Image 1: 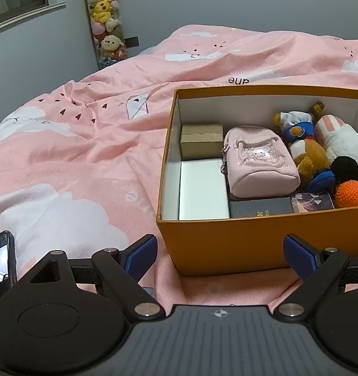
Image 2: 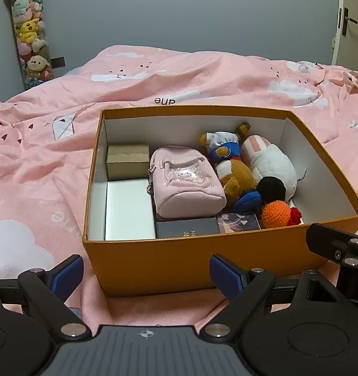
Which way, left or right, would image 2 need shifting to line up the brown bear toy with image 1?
Right
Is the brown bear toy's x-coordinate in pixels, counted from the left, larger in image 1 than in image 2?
Yes
